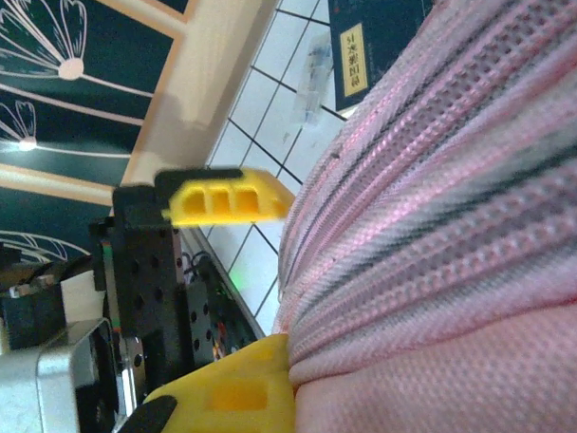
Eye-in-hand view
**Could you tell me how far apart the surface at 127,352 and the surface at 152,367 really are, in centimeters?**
around 2.1 cm

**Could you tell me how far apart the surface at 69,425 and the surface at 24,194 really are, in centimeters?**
around 68.6 cm

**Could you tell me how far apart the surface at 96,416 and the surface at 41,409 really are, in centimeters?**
around 2.3 cm

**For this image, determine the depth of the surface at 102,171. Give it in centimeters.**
around 71.2 cm

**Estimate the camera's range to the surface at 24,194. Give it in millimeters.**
around 657 mm

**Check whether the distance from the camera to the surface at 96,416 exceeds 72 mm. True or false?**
true

